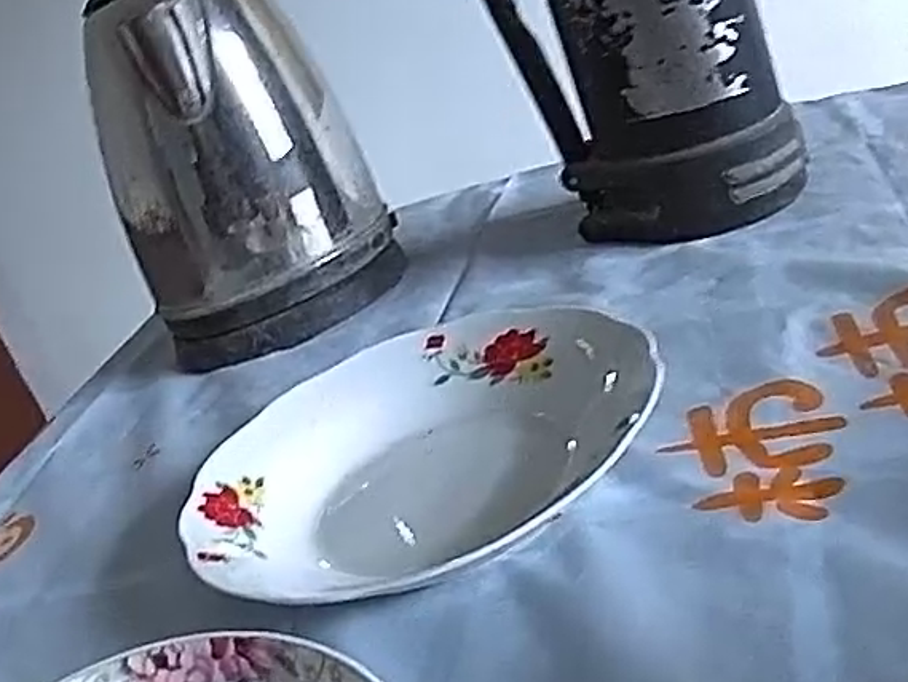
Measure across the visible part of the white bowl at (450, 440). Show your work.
Actual size ≈ 17.6 cm
Edge pixels: (190, 558), (656, 351)
Size in pixels = √((656 - 190)² + (558 - 351)²) = 510 px
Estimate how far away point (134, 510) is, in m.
0.437
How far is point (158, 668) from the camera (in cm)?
25.5
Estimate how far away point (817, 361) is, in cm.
35.0
